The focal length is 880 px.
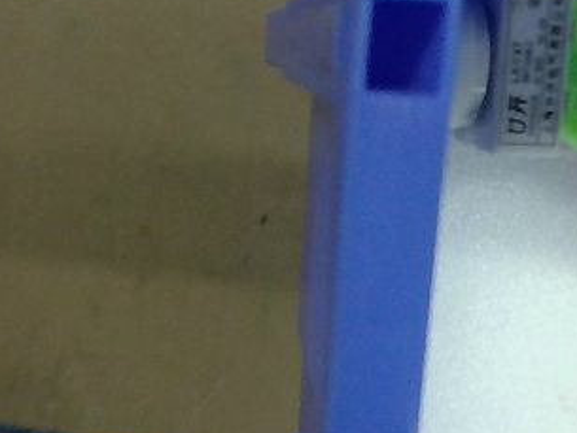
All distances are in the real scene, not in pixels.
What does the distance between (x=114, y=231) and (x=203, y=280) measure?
0.05m

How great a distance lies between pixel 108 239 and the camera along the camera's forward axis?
40.5 cm

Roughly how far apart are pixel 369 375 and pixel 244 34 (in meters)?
0.29

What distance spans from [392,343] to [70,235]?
31.7 centimetres

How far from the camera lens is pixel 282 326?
1.353 ft

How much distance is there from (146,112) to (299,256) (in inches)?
3.76

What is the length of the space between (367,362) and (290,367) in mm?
313

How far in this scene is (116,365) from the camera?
1.375ft

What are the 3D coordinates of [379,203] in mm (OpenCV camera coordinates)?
(11, -2, 106)

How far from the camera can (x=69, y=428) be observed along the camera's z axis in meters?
0.43

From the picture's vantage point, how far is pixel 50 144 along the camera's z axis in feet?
1.30

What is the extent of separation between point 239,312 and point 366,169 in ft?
1.03

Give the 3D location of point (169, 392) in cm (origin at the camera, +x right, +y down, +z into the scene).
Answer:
(-5.7, 8.5, 42.2)

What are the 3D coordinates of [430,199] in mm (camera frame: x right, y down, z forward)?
(17, -2, 107)

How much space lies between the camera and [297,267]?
406 mm

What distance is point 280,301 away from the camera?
0.41 metres

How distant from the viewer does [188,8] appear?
381mm

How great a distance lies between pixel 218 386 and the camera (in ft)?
1.38
